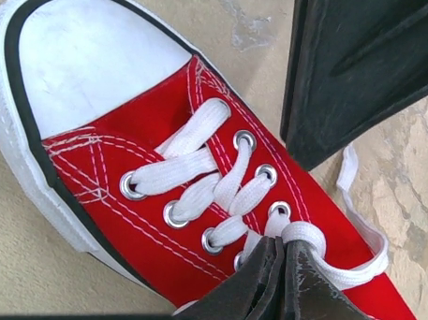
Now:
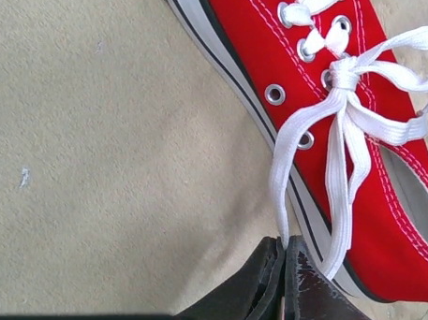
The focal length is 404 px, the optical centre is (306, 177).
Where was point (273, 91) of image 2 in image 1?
out of view
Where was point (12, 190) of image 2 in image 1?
out of view
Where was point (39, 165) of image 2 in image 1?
out of view
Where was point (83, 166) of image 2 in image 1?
out of view
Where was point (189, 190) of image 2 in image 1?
out of view
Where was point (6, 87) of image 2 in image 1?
out of view
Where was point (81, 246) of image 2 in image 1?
out of view
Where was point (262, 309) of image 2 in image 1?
on the gripper
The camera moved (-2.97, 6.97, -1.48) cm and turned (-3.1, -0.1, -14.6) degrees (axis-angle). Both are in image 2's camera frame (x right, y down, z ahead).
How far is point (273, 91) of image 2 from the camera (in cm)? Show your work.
In image 1: out of view, so can't triangulate
Depth by eye ≈ 15.6 cm
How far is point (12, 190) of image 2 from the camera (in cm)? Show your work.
In image 1: out of view, so can't triangulate
Depth by eye ≈ 13.2 cm
